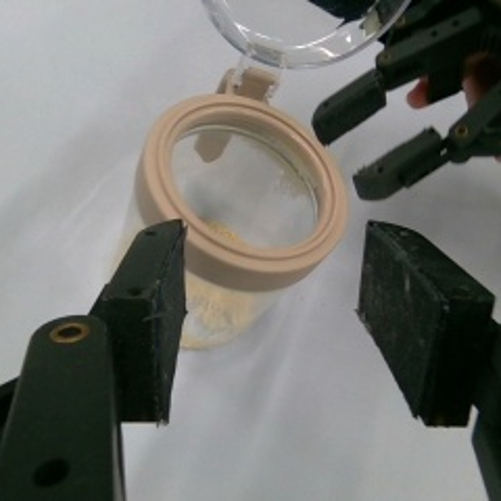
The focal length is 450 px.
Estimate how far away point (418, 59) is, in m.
0.22
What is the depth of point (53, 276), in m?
0.22
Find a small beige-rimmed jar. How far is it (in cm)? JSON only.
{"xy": [236, 153], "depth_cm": 19.6}
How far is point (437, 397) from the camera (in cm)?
7.6
